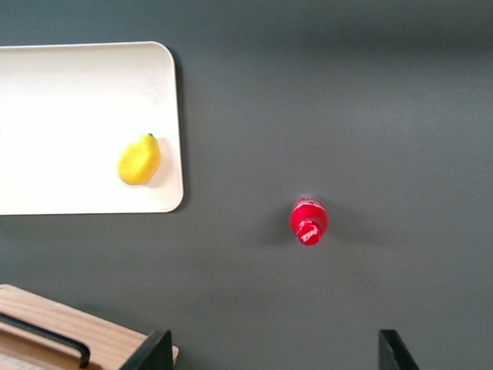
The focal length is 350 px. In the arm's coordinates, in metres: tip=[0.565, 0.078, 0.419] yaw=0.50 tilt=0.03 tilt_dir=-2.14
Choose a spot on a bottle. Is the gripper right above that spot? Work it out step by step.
Bottle: pixel (308, 219)
Spot straight below the gripper: (293, 225)
Error right in the picture ~ 0.019 m
Error up in the picture ~ 0.009 m
Picture right, in the arm's axes = (cos(yaw), sin(yaw)) = (cos(0.50), sin(0.50)) = (0.878, 0.479)
Picture up, in the arm's axes = (-sin(yaw), cos(yaw)) = (-0.479, 0.878)
Move = error right * picture right + error up * picture up = 0.019 * (0.878, 0.479) + 0.009 * (-0.479, 0.878) = (0.012, 0.017) m
Target = tip + move = (0.565, 0.078) + (0.012, 0.017) = (0.577, 0.095) m
Length of the move = sqrt(0.012**2 + 0.017**2) = 0.021 m
Lined up (within 0.02 m)? 0.021 >= 0.02, so no
